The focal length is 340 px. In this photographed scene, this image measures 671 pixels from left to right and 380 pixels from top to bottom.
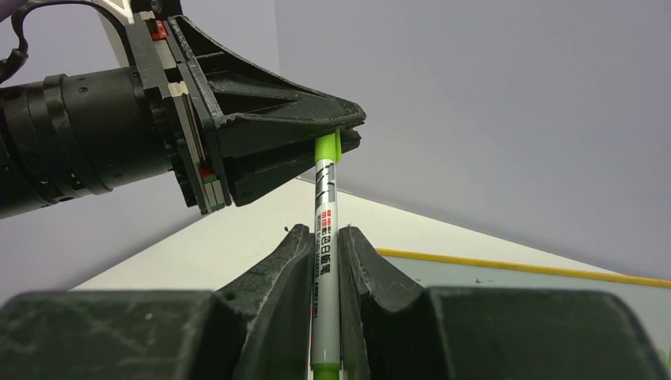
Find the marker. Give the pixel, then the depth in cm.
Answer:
[324, 229], 13.7 cm

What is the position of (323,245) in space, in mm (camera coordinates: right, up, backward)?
(-4, -21, -129)

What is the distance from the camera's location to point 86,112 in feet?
0.487

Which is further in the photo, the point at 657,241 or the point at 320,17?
the point at 320,17

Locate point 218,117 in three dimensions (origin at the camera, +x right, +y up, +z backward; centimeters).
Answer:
(-4.9, 3.1, -14.7)

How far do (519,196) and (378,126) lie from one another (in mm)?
328

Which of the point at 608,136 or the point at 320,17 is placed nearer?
the point at 608,136

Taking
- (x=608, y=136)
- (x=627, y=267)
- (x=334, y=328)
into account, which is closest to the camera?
(x=334, y=328)

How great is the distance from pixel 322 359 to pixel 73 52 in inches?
24.17

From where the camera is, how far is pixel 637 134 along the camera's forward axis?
534mm

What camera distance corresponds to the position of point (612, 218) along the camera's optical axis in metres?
0.597

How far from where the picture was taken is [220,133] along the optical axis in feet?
0.483

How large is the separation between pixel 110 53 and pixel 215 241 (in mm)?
375

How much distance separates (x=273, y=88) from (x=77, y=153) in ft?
0.317

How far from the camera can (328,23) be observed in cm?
75.2

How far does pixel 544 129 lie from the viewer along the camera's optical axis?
603 mm

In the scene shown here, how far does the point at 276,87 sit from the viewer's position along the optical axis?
0.187 metres

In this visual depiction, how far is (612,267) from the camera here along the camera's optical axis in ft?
2.059
